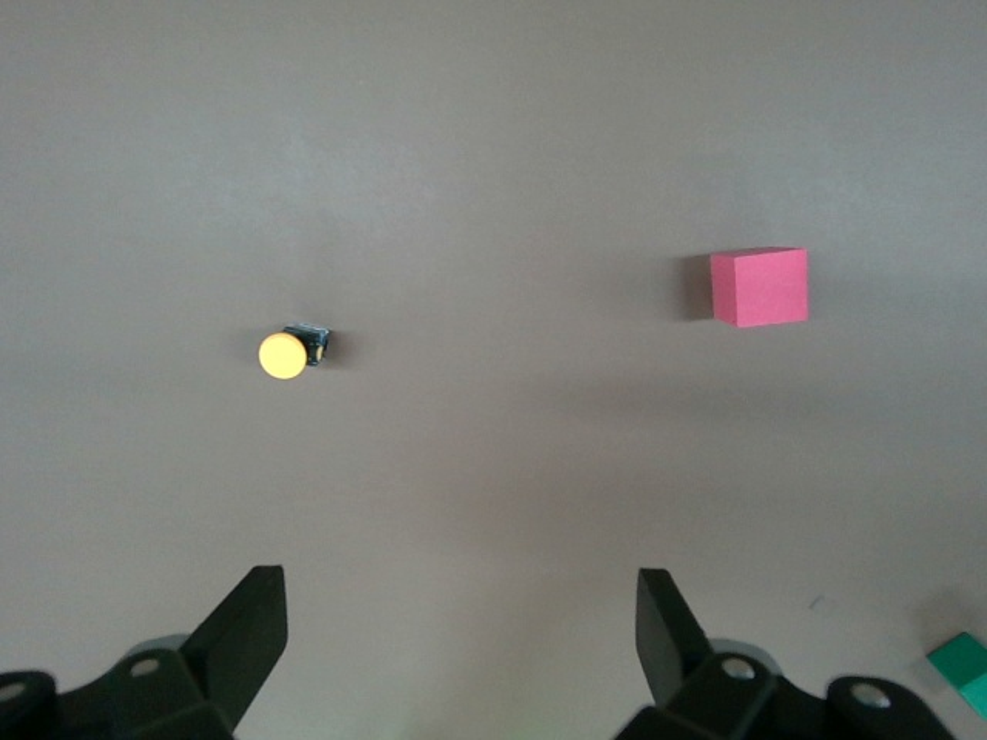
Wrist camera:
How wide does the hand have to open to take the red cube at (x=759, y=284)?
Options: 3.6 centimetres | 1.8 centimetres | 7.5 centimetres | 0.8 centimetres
7.5 centimetres
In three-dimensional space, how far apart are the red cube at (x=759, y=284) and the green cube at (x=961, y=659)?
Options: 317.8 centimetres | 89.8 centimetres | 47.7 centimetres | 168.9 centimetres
47.7 centimetres
